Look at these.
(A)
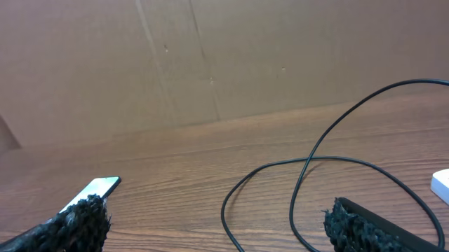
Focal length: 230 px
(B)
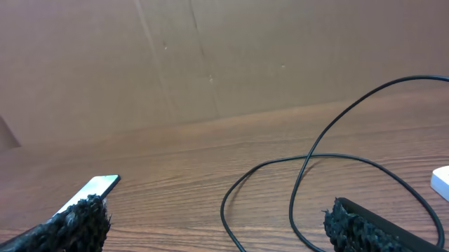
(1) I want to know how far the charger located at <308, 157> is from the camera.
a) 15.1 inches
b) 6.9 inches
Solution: a)
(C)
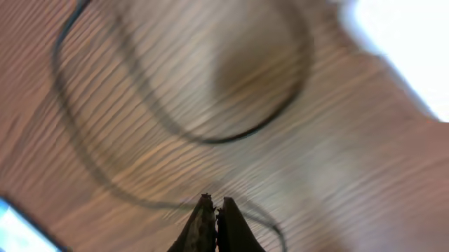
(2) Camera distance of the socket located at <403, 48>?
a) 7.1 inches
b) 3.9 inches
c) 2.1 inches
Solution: a)
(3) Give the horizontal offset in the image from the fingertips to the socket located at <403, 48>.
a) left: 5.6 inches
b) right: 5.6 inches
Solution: b)
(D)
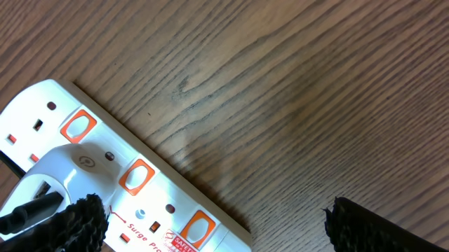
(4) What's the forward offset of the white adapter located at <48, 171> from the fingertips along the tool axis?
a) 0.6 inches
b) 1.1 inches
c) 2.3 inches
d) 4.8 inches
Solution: b)
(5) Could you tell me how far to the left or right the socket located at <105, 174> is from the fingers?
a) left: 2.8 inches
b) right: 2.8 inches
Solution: a)
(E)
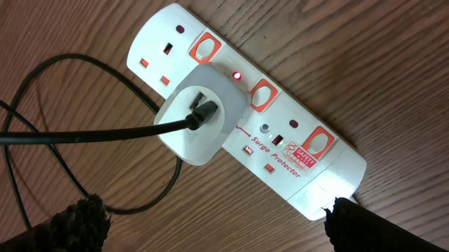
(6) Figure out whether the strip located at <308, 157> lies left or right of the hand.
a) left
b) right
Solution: b)
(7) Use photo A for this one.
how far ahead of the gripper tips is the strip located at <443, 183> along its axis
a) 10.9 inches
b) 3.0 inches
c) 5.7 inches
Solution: c)
